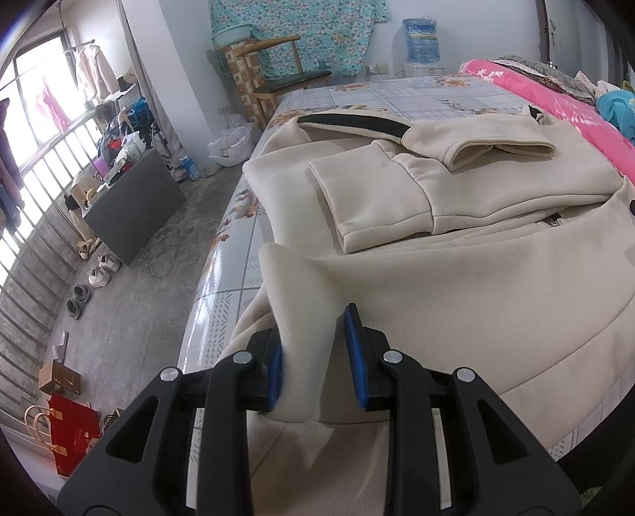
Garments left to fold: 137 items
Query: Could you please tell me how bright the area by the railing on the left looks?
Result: It looks very bright, with strong daylight coming in from outside.
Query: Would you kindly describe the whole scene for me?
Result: A cream-coloured garment is spread over a table with a patterned covering, with two dark gripper jaws in front of it. Around it is a lived-in room with a wooden chair, a large blue water bottle and a pink cloth. On the left, shoes and bags sit on a grey floor near a railing with clothes hanging by it.
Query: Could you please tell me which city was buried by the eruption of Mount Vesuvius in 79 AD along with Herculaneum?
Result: Pompeii was buried by that eruption along with Herculaneum.
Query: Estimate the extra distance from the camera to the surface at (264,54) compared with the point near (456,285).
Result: 125.6 cm
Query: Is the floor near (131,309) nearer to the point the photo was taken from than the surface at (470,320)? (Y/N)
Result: N
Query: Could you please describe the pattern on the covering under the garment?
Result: It has a pale tile-like grid pattern with floral designs along its edges.
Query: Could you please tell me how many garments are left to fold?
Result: There are 137 items left to fold.
